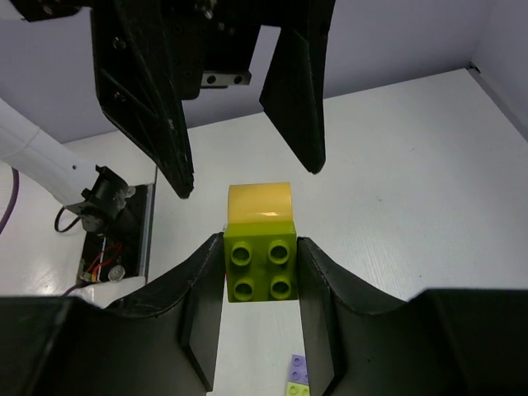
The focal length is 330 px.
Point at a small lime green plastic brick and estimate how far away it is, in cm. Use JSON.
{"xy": [261, 249], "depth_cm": 13.9}
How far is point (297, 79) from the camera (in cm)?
18.6
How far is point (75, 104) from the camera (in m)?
0.717
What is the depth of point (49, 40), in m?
0.601
